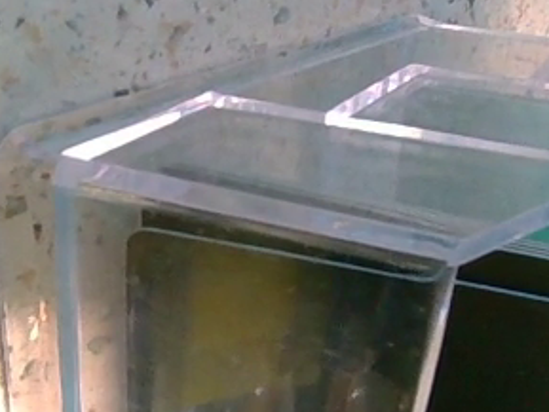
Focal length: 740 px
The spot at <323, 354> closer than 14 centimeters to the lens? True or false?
true

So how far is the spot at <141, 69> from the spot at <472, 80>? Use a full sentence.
Between the spot at <141, 69> and the spot at <472, 80>, the distance is 5.4 centimeters.

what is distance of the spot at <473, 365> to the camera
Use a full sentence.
The depth at the spot at <473, 365> is 8.6 centimeters.

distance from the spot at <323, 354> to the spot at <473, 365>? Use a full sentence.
The segment joining the spot at <323, 354> and the spot at <473, 365> has a length of 1.8 centimeters.

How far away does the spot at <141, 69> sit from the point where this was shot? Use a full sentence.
The distance from the camera to the spot at <141, 69> is 9.3 centimeters.

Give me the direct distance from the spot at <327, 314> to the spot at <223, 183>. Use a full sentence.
In the real scene, the spot at <327, 314> and the spot at <223, 183> are separated by 1.8 centimeters, point to point.

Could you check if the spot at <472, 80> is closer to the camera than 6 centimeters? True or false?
false

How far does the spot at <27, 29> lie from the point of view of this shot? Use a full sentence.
The estimated depth of the spot at <27, 29> from the camera is 7.7 centimeters.

